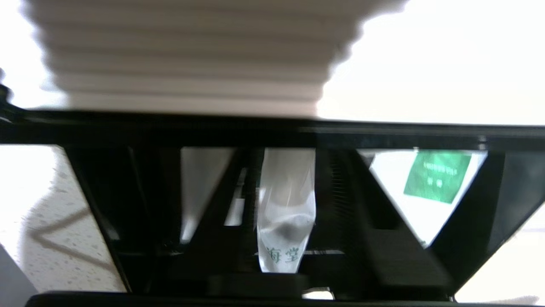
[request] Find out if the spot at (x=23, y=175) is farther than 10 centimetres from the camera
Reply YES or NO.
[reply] YES
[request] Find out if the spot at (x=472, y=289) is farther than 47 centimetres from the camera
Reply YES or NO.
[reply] NO
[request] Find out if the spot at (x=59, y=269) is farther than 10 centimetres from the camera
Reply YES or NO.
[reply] YES
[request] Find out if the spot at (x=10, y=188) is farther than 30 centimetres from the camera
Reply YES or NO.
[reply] NO
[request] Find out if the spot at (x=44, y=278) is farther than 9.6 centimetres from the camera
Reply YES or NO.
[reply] YES
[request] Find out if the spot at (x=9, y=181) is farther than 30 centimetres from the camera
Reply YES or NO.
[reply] NO
